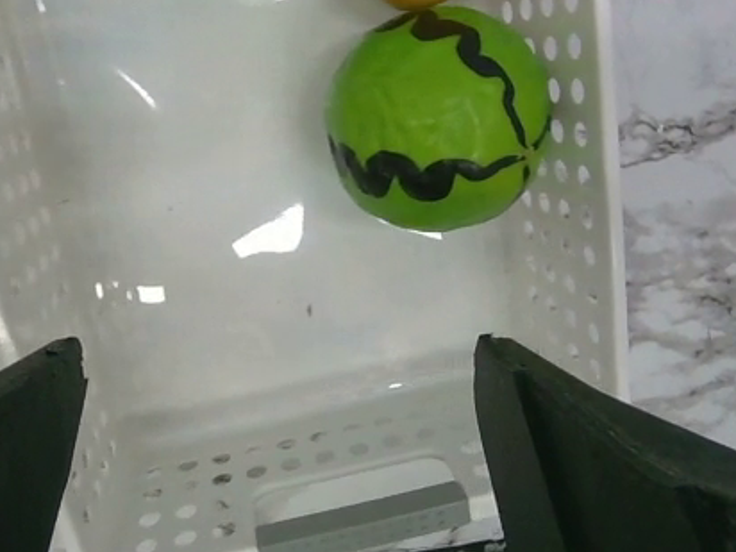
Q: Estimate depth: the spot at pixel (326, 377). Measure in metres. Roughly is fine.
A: 0.33 m, roughly.
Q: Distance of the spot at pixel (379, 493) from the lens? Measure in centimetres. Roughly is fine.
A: I'd estimate 27 cm.
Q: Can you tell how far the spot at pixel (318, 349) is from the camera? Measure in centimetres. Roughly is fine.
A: The spot at pixel (318, 349) sits about 32 cm away.
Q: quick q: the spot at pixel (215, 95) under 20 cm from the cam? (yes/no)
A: no
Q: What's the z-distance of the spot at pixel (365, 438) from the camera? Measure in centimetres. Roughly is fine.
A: That's 31 cm.
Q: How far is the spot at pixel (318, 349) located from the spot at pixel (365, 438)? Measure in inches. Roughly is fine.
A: Roughly 2 in in a straight line.
